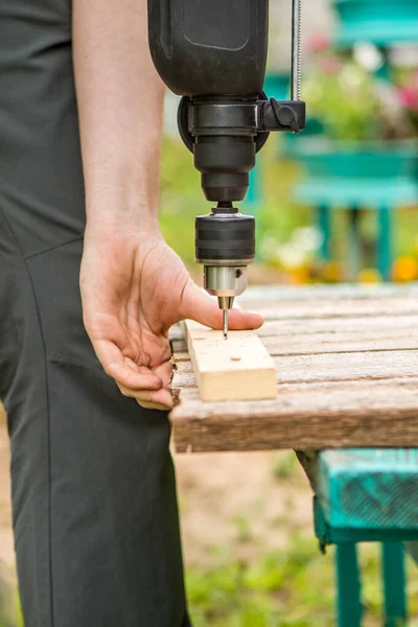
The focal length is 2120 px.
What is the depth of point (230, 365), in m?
1.418
